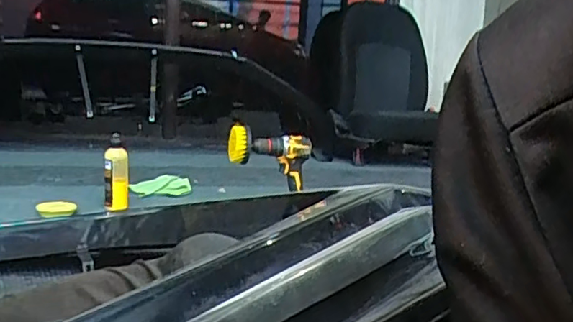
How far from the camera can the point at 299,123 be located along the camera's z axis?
2.61 m

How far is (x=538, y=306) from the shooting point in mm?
208

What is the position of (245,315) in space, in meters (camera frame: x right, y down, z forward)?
(-0.016, 0.061, 0.223)

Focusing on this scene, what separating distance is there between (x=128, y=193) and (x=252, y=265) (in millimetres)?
1384

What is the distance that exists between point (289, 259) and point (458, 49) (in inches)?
107.50

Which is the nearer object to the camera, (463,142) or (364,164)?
(463,142)

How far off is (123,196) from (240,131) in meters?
0.45

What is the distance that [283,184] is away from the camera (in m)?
1.97

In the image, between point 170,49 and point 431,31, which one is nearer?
point 170,49

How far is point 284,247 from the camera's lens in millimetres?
300

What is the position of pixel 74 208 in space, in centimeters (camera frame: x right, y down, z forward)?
(-53.5, 11.9, 143.7)

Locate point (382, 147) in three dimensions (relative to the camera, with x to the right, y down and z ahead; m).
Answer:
(0.431, -0.060, 2.553)

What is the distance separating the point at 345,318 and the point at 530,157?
116 millimetres

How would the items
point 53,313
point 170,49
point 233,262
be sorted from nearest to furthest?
point 233,262 → point 53,313 → point 170,49

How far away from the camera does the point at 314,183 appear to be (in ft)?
6.93

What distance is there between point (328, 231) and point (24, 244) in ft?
2.80

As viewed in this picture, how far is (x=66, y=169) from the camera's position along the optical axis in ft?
6.39

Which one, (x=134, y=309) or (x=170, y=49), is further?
(x=170, y=49)

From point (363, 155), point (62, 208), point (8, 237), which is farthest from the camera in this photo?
point (363, 155)

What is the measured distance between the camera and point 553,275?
0.20 metres

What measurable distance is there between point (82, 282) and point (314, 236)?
34.5cm

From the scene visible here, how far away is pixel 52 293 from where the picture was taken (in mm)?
577

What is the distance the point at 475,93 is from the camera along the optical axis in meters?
0.22
